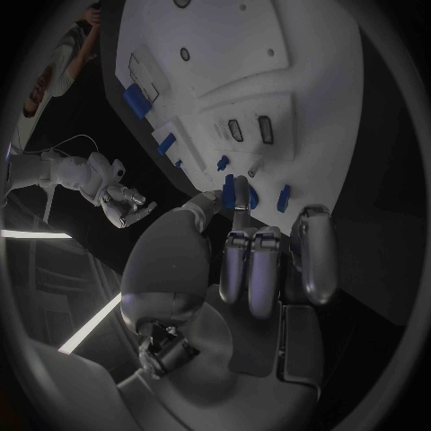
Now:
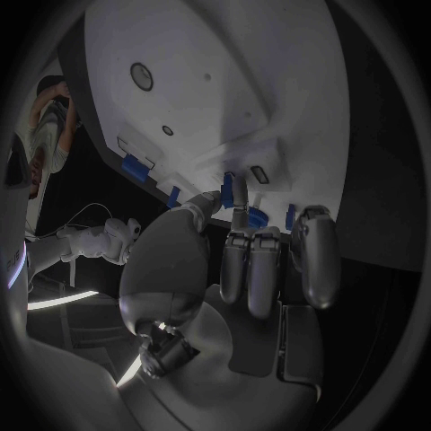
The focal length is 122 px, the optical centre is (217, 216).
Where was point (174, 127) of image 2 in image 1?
[193, 51]
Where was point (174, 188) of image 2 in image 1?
[170, 135]
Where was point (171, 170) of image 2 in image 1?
[172, 113]
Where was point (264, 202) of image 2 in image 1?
[259, 176]
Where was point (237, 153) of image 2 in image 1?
[248, 97]
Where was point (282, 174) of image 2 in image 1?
[289, 134]
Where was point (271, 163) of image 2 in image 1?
[281, 116]
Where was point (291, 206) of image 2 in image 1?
[287, 186]
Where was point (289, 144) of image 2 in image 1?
[303, 103]
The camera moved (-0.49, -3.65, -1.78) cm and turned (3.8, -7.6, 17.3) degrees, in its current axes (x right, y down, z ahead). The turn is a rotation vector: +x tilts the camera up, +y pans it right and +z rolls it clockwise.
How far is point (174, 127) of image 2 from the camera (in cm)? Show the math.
In image 1: (193, 51)
Lens distortion: too large to triangulate
Depth by eye ≈ 9.9 cm
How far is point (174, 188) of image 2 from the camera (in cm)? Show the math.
In image 1: (170, 135)
Lens distortion: too large to triangulate
Depth by eye ≈ 23.6 cm
